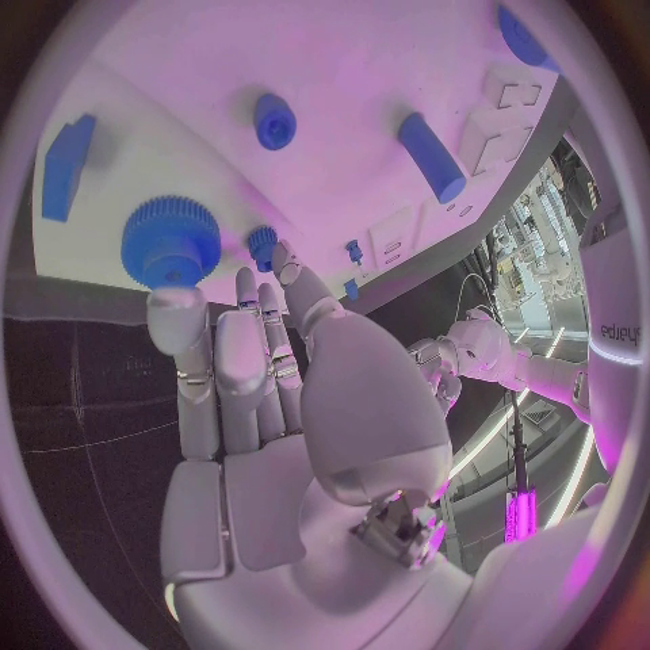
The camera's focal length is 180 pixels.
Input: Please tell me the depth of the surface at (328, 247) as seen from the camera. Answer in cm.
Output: 17.3
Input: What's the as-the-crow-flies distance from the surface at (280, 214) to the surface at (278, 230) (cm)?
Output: 1.4
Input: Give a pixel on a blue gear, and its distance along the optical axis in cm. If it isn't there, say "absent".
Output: (172, 243), 7.0 centimeters
